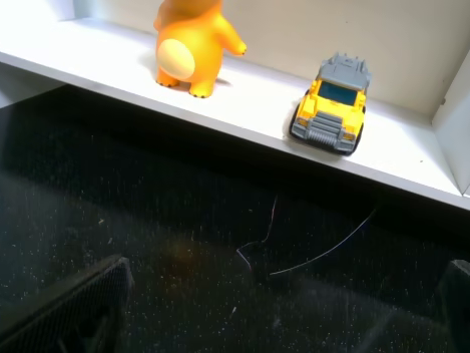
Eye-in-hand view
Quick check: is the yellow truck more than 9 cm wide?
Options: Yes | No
No
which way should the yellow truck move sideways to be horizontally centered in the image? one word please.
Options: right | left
left
